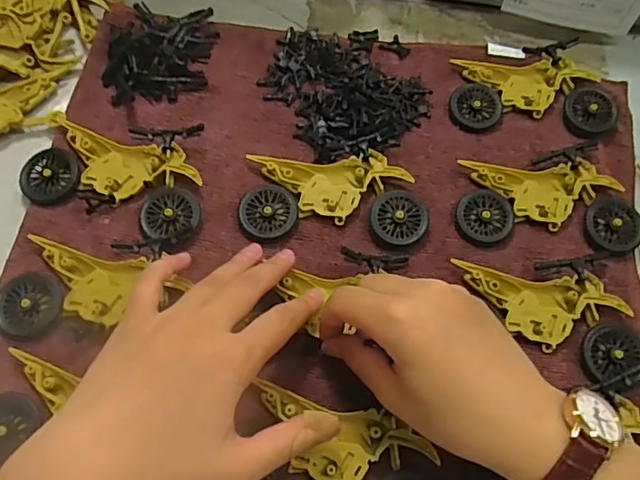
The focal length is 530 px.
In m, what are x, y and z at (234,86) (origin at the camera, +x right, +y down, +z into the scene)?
(-0.062, -0.110, 0.383)

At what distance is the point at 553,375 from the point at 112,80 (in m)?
0.349

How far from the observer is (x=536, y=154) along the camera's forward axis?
0.373 meters

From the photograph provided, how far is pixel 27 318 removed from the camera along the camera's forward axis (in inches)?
11.88

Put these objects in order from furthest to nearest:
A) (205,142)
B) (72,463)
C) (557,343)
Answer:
(205,142), (557,343), (72,463)

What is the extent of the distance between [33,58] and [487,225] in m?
0.333

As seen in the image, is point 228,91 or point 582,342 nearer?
point 582,342

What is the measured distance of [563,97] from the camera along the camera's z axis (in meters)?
0.388

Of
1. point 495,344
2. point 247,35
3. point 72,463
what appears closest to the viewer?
point 72,463

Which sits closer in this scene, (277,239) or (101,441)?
(101,441)

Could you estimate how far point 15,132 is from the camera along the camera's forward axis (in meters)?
0.360

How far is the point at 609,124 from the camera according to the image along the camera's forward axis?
1.245 ft

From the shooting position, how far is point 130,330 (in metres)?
0.253

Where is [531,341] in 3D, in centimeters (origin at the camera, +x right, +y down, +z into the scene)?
(12.5, 6.0, 31.4)

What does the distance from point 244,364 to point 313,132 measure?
18.2 cm

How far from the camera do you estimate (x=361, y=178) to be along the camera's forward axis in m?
0.349

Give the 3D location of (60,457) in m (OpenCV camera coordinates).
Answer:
(-0.103, 0.086, 0.210)

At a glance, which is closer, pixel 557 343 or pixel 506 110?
pixel 557 343

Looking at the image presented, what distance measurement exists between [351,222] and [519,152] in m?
0.134

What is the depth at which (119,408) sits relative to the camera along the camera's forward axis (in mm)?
221

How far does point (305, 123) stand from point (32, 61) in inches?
7.77

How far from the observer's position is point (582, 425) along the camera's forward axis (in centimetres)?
21.7

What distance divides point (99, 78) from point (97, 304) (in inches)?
6.78
